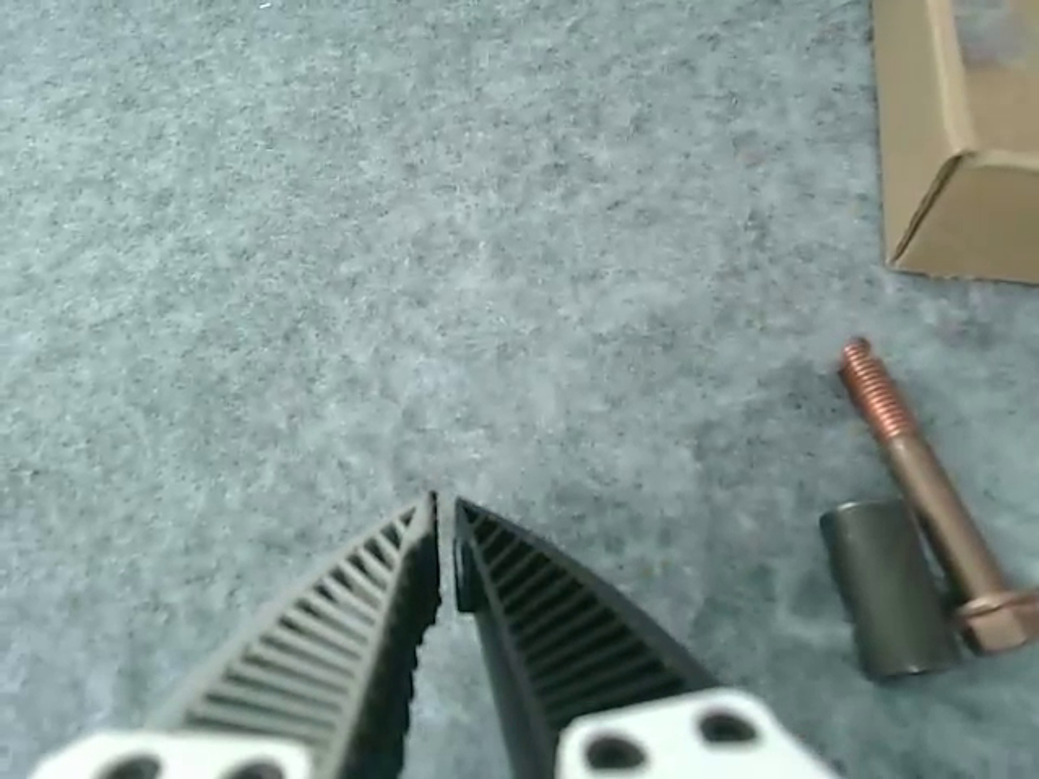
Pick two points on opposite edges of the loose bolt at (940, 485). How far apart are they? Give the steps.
Physical size ≈ 6.5 cm
Edges: (886, 367), (1016, 647)
Size in the image = sqrt((1016 - 886)^2 + (647 - 367)^2) = 309 px
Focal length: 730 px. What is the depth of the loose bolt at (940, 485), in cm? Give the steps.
Distance = focal length * physical size / size in the image = 730 * 6.5 / 309 = 15.4 cm
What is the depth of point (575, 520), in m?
0.170
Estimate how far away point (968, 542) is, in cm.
15.0
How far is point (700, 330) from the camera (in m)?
0.183
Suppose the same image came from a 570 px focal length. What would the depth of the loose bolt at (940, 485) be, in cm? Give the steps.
Distance = focal length * physical size / size in the image = 570 * 6.5 / 309 = 12.0 cm
